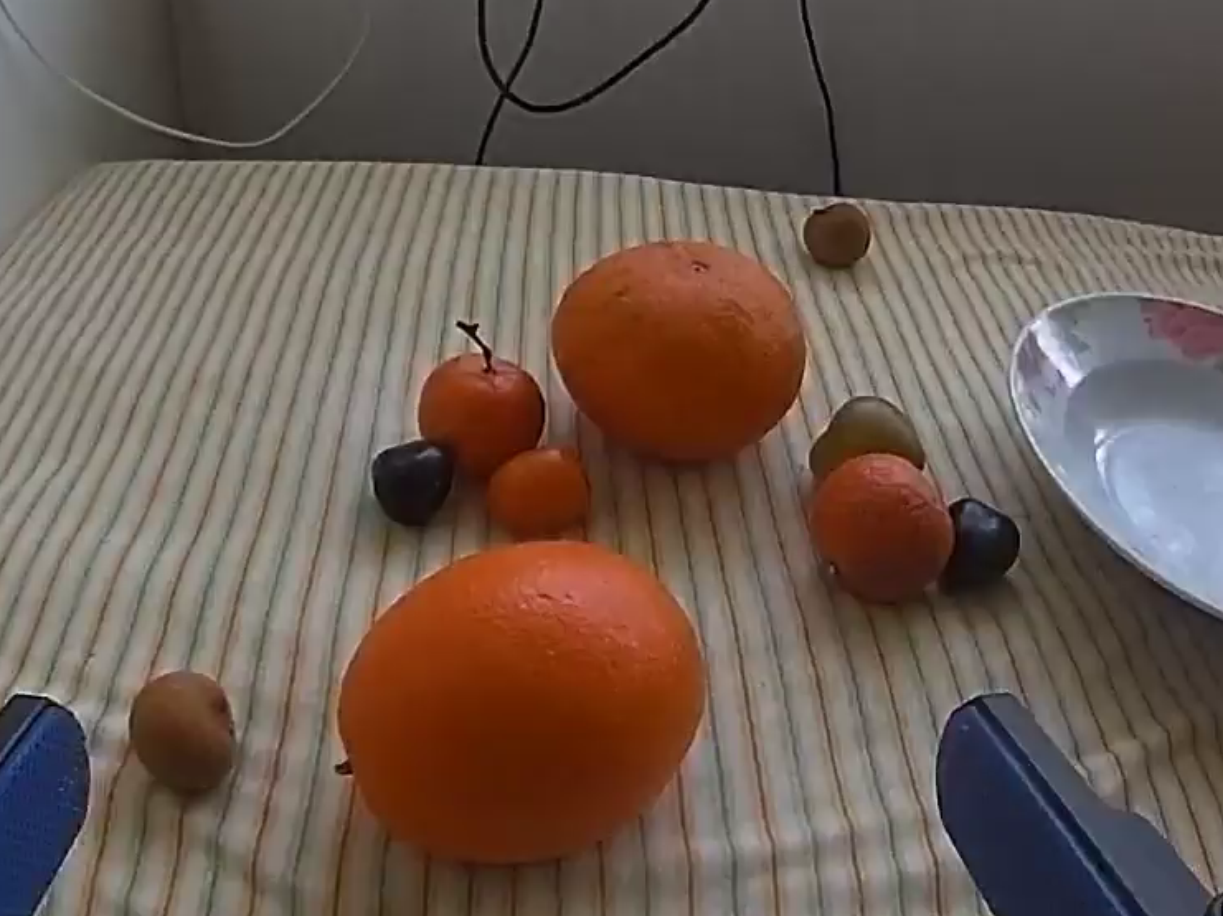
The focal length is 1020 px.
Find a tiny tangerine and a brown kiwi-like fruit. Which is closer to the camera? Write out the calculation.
Tiny tangerine: at (482, 405), depth ≈ 28.4 cm
Brown kiwi-like fruit: at (180, 717), depth ≈ 20.4 cm
Depths: 20.4 < 28.4
Closer: brown kiwi-like fruit
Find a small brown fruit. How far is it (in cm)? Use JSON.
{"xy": [840, 233], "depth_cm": 38.5}
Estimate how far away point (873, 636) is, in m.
0.245
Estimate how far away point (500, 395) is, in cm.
28.6
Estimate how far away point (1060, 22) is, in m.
0.509
